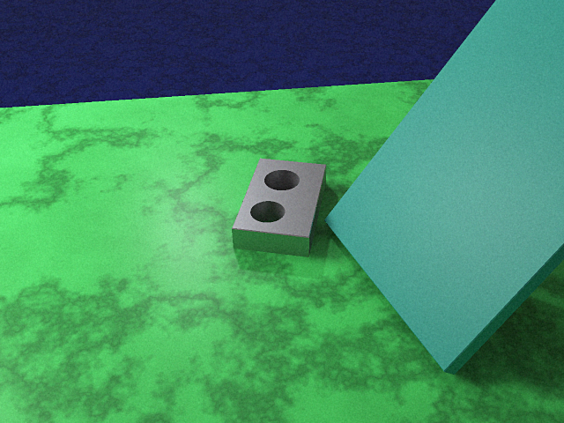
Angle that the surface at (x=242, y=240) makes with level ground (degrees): 90°
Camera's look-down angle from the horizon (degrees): 38°
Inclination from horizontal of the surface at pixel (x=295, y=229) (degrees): 0°
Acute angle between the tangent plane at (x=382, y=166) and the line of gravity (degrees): 40°
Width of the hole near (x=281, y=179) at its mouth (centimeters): 2.4 cm
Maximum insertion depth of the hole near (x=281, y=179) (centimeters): 1.4 cm
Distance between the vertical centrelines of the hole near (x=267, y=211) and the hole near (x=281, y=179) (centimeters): 3.6 cm
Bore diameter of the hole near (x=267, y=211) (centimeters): 2.2 cm
